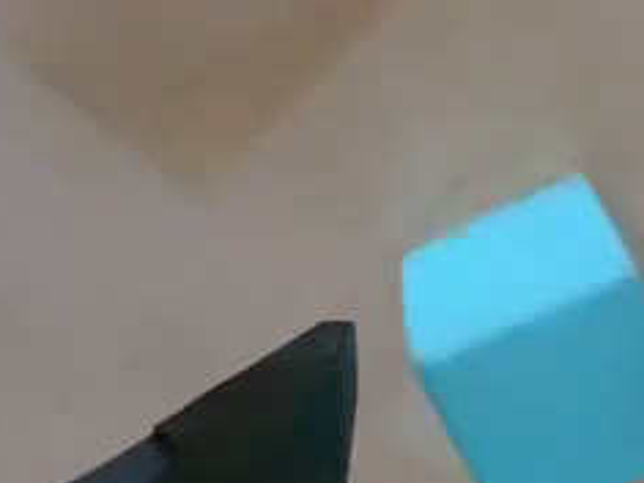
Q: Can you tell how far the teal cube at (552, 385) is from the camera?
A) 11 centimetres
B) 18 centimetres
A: A) 11 centimetres
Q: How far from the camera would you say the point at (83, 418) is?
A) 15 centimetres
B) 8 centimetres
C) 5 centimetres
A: A) 15 centimetres
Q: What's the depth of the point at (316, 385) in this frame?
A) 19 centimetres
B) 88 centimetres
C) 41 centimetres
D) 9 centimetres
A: D) 9 centimetres
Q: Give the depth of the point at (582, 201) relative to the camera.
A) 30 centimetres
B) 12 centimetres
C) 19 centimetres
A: B) 12 centimetres
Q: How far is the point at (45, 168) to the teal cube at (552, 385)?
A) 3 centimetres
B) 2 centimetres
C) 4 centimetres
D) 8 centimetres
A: D) 8 centimetres
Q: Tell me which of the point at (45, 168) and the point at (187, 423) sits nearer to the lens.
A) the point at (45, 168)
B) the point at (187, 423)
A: B) the point at (187, 423)
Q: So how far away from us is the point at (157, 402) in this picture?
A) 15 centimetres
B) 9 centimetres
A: A) 15 centimetres
